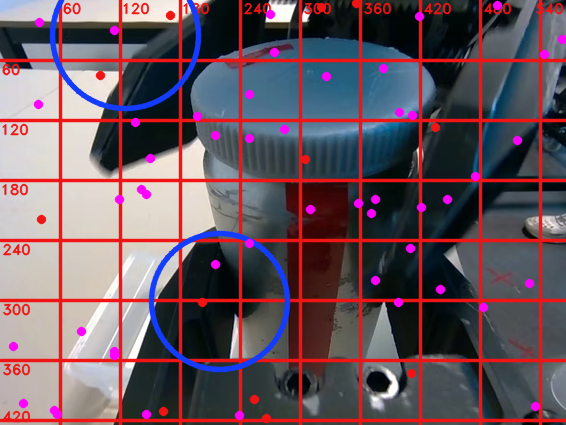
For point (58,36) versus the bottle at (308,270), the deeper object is point (58,36).
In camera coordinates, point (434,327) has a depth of 8.7 cm.
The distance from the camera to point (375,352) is 25.5 cm.
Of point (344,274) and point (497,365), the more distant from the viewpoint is point (344,274).
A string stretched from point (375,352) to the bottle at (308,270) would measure 19.5 cm.
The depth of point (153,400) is 6.9 cm.
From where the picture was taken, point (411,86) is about 8.0 cm away.
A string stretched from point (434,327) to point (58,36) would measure 147.0 cm.
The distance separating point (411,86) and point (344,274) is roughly 4.8 cm.
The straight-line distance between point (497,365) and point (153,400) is 6.8 cm.
